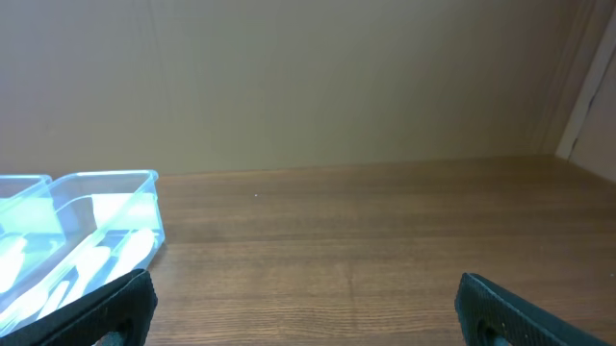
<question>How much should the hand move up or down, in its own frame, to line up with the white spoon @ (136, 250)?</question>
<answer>Down: 0.182 metres</answer>
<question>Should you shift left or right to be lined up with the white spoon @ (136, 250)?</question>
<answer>Left</answer>
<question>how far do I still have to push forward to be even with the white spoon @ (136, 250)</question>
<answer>Approximately 0.242 metres</answer>
